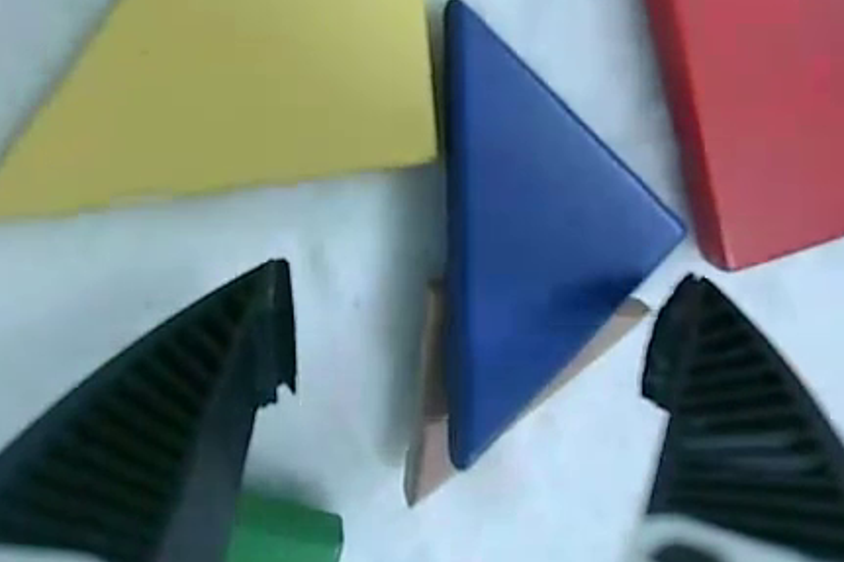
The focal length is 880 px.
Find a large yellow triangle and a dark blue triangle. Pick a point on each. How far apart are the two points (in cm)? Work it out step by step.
Large yellow triangle: at (261, 30), depth ≈ 12.6 cm
Dark blue triangle: at (537, 220), depth ≈ 12.6 cm
Gap across the image ≈ 4.8 cm
Depth gap = 12.6 - 12.6 = 0.0 cm
Distance = sqrt(gap across the image^2 + depth gap^2) = sqrt(4.8^2 + 0.0^2) = 4.8 cm
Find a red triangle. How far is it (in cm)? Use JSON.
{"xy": [780, 108], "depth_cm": 12.9}
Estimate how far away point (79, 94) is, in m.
0.127
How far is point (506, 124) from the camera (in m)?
0.125
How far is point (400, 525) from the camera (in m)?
0.149
